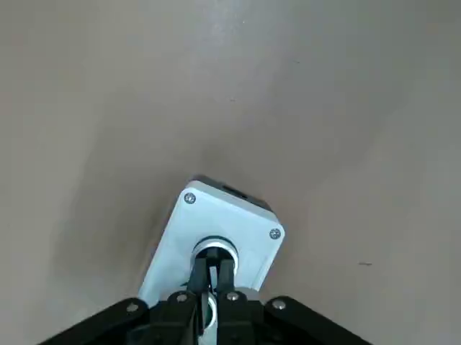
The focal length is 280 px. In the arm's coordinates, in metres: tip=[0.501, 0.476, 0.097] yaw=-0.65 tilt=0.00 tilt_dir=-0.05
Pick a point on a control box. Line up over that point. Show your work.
Control box: at (245, 228)
Where the gripper would land: (221, 226)
Gap right in the image ≈ 0.017 m
Gap up in the image ≈ 0.018 m
Image right, in the arm's axes = (cos(yaw), sin(yaw)) = (cos(-0.65), sin(-0.65)) = (0.796, -0.605)
Image up, in the arm's axes = (-sin(yaw), cos(yaw)) = (0.605, 0.796)
Move = gap right * image right + gap up * image up = 0.017 * (0.796, -0.605) + 0.018 * (0.605, 0.796) = (0.024, 0.004) m
Target = tip + move = (0.501, 0.476) + (0.024, 0.004) = (0.525, 0.480) m
Distance to move = sqrt(0.024^2 + 0.004^2) = 0.024 m
Lined up before the move (within 0.02 m)? 0.024 >= 0.02, so no
